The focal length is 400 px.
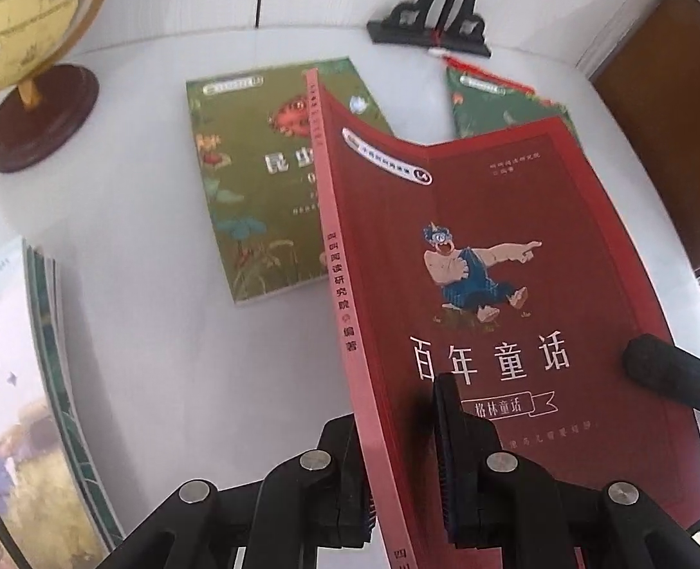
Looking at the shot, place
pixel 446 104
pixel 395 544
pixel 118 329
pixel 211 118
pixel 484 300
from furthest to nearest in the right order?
pixel 446 104 → pixel 211 118 → pixel 118 329 → pixel 484 300 → pixel 395 544

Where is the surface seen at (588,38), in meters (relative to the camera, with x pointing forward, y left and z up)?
(0.433, -0.346, 0.379)

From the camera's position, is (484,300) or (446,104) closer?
(484,300)

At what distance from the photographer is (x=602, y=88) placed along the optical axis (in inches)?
18.96

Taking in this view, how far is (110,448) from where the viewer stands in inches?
8.01

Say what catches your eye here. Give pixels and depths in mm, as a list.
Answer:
- glossy white desk (166, 370): 231 mm
- olive-green illustrated book (257, 181): 291 mm

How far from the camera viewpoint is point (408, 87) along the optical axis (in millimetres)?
373

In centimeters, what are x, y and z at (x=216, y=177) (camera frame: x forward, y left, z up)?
(28.6, 10.5, 8.1)

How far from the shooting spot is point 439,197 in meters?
0.190

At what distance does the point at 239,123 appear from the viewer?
12.17 inches

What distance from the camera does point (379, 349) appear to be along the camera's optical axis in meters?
0.117

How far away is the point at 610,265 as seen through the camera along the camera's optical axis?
0.506 ft

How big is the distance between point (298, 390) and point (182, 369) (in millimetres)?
77

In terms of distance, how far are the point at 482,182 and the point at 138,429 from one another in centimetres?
25.0

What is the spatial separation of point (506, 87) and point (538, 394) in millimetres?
398

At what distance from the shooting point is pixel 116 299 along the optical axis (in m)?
0.241

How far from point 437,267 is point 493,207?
0.047 metres

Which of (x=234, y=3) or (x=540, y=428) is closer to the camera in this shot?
(x=540, y=428)
